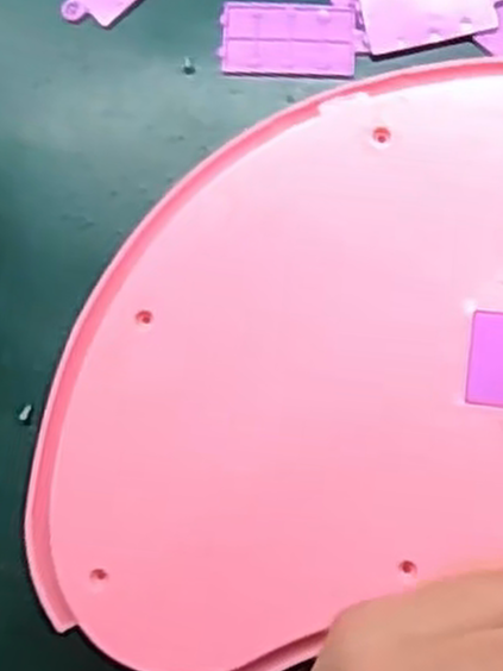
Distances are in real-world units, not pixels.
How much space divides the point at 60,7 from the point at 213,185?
149 millimetres

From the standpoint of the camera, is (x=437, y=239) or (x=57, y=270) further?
(x=57, y=270)

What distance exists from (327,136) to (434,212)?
0.160 feet

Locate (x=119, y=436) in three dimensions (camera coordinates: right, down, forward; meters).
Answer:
(-0.046, 0.036, 0.348)

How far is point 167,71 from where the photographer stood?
17.15 inches

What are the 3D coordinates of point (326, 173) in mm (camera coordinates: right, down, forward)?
(28, -60, 347)

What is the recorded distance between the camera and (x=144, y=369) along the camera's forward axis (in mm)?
350

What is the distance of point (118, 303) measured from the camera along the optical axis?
0.351 meters

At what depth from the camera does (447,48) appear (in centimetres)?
42.4

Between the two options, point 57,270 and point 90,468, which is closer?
point 90,468

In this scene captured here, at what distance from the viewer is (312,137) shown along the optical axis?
35.0cm

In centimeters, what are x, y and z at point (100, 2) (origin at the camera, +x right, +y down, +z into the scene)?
(-6.7, -15.1, 44.1)

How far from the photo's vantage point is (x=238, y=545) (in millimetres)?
346

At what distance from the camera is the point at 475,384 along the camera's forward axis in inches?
13.11

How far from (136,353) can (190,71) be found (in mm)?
153

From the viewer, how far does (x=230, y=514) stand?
0.347m

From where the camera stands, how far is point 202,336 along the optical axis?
0.350 m

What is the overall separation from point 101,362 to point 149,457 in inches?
1.50

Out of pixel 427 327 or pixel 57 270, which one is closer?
pixel 427 327

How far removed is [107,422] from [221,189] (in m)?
0.093

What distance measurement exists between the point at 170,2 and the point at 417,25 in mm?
114
